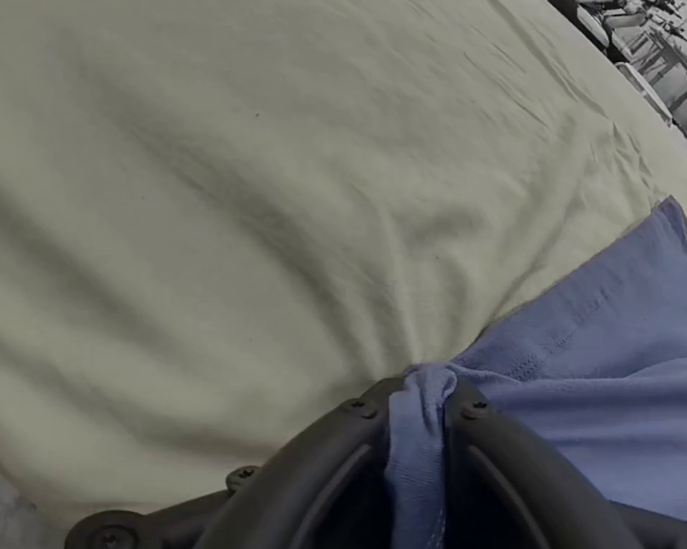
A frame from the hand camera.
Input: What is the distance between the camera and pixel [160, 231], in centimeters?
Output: 14.3 centimeters
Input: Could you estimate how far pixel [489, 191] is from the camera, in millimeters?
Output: 231 millimeters
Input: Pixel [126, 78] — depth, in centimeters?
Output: 15.7 centimeters
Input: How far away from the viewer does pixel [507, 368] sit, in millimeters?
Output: 166 millimeters
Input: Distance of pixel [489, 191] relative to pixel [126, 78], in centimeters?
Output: 20.8 centimeters
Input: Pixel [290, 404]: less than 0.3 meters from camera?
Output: yes
